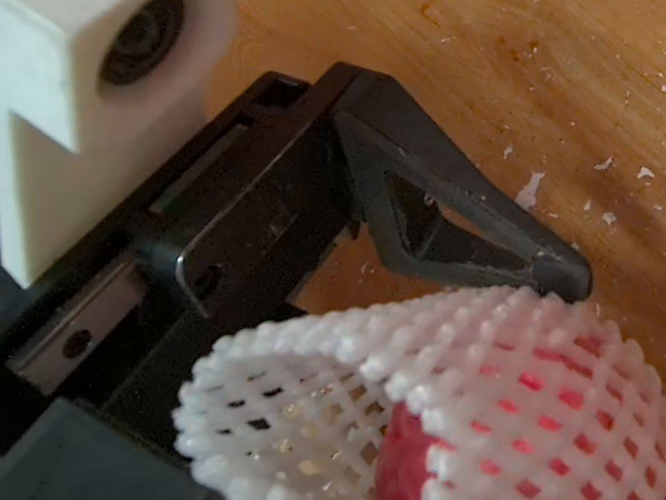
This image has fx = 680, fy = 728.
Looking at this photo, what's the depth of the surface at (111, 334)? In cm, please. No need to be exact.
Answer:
19
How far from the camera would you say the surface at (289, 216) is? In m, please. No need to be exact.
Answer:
0.19
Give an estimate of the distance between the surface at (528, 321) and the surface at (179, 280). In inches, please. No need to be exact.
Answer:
3
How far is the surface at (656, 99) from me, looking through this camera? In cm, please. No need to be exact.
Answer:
26
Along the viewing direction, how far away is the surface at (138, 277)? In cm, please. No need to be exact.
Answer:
18
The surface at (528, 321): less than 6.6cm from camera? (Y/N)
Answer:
N
